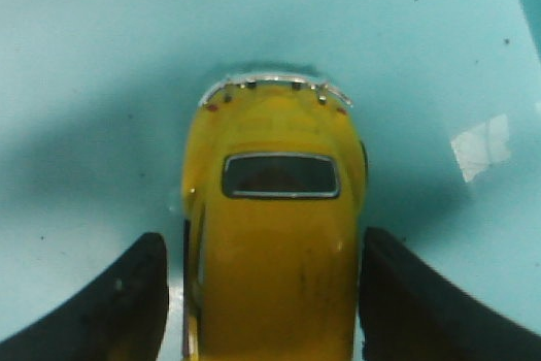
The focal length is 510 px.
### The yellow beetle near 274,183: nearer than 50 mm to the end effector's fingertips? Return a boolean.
true

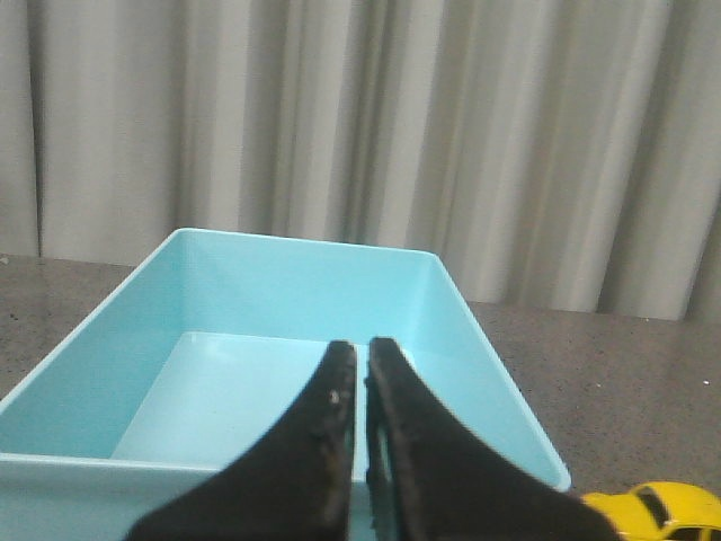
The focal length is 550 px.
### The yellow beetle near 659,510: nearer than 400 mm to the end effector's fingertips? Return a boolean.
true

